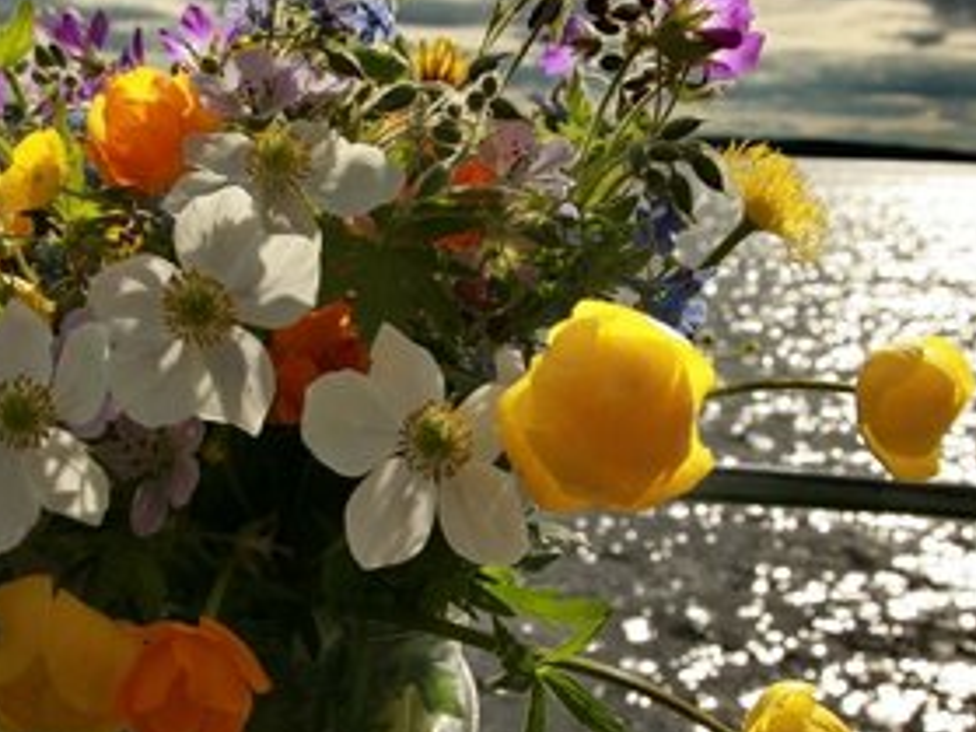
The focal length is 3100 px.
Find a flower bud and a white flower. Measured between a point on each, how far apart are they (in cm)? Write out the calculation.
Flower bud: pixel (606, 415), depth ≈ 69.4 cm
White flower: pixel (15, 432), depth ≈ 72.9 cm
Offset across the image ≈ 13.5 cm
Depth offset = 72.9 − 69.4 = 3.5 cm
Distance = √(offset across the image² + depth offset²) = √(13.5² + 3.5²) = 13.9 cm
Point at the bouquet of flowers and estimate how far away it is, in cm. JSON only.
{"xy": [225, 337], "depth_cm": 72.9}
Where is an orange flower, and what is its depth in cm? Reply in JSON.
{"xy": [190, 691], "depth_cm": 72.8}
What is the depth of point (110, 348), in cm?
72.5
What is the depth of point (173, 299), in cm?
73.1
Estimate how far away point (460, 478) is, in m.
0.746
